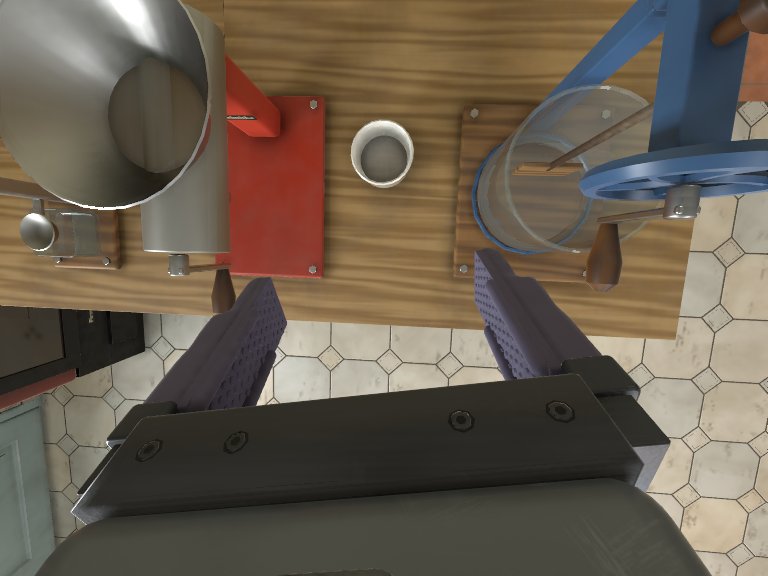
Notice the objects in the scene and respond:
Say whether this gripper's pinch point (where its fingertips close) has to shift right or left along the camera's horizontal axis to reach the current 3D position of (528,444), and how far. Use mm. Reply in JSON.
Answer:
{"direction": "right", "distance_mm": 28}

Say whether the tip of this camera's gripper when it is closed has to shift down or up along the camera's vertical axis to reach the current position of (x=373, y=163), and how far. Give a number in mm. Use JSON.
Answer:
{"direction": "up", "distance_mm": 180}

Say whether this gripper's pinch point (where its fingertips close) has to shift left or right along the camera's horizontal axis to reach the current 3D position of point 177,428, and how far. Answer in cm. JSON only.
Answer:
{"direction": "left", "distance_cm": 3.9}

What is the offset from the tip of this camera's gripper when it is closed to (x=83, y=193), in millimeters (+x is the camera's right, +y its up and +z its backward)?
(-211, 68, -74)

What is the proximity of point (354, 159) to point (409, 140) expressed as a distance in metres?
0.077

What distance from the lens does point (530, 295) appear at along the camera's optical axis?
0.346ft

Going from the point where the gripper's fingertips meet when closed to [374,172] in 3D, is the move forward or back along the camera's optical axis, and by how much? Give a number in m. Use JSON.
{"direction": "forward", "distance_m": 0.305}

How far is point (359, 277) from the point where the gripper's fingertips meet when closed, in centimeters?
33.5

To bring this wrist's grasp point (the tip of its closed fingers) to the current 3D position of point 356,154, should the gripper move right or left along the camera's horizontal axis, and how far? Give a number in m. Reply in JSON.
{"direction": "left", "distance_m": 0.033}

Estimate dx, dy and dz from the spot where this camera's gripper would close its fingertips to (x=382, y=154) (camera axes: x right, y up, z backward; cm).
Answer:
(0.2, 19.2, -30.1)

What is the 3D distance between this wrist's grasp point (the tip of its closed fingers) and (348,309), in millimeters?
346

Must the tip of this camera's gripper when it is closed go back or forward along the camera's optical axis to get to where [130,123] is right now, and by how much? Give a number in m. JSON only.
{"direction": "forward", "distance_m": 0.109}

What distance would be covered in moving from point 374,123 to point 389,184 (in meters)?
0.080

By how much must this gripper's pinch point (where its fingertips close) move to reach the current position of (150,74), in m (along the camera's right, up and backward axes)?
(-0.183, 0.172, -0.100)

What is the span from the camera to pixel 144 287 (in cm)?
51.3

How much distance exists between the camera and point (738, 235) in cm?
123.0

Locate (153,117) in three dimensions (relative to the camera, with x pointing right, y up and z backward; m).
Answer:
(-0.188, 0.139, -0.258)

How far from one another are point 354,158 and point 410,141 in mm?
77

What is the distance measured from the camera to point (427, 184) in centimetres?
46.2

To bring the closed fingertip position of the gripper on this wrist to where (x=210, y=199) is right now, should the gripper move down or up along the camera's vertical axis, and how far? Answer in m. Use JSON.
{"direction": "up", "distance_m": 0.080}
